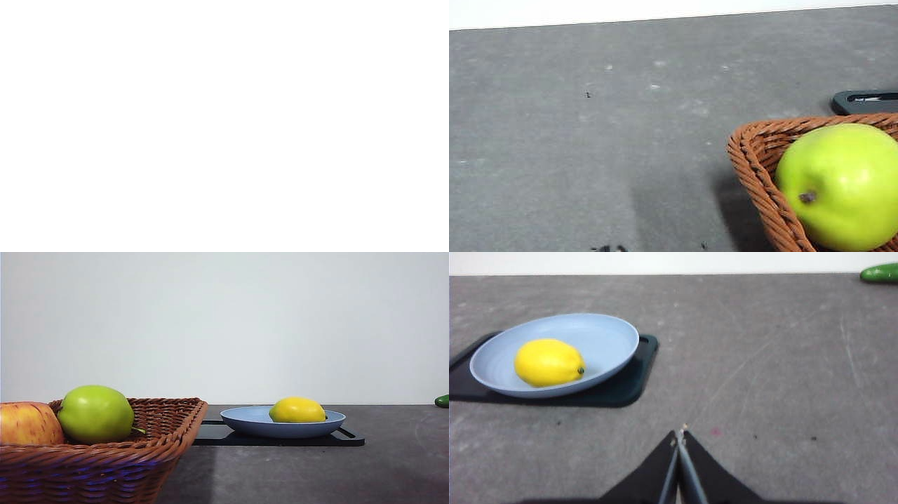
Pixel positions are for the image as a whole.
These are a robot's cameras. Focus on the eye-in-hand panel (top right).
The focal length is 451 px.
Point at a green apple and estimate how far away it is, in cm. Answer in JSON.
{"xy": [849, 188], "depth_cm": 23.0}
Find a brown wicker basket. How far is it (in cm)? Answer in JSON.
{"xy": [779, 208], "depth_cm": 22.7}
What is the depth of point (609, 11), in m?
0.701
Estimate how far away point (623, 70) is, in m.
0.548
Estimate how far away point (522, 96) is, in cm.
49.1
